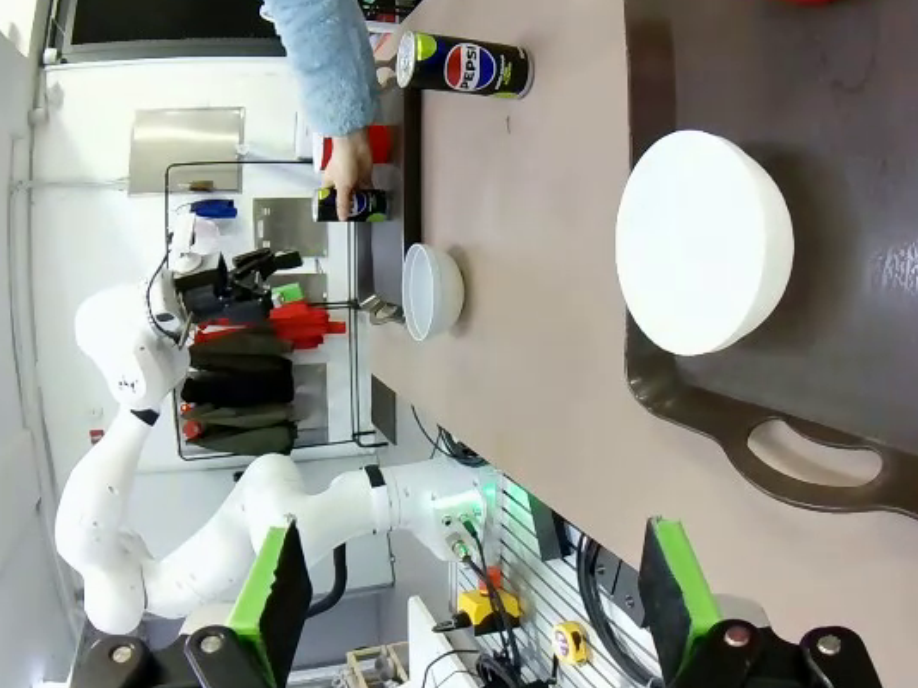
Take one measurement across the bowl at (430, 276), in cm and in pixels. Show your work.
Real span ≈ 9.9 cm
Edges: (433, 248), (433, 337)
Span in the image = 337 - 248 = 89 px
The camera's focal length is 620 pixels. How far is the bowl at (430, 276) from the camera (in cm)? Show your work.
Depth = focal length × real span / span in the image = 620 × 9.9 / 89 = 69.0 cm
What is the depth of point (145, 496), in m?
3.974
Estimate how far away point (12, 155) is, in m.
3.039
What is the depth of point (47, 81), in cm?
328.5
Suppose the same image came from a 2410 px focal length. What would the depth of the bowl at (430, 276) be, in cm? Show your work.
Depth = focal length × real span / span in the image = 2410 × 9.9 / 89 = 268.1 cm
